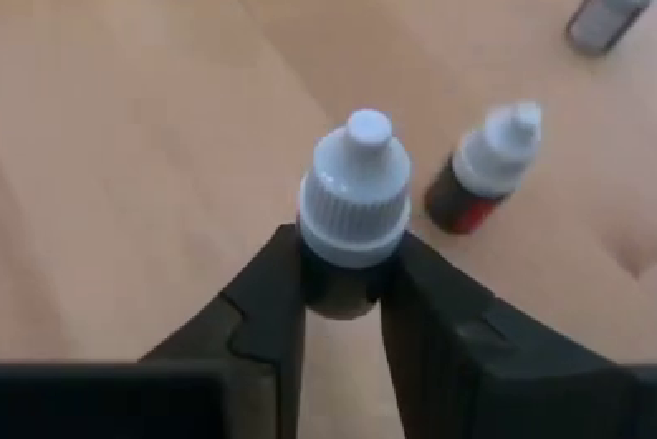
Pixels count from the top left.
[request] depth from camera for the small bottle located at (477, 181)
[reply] 5.0 in.
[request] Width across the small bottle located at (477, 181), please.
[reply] 0.6 in.
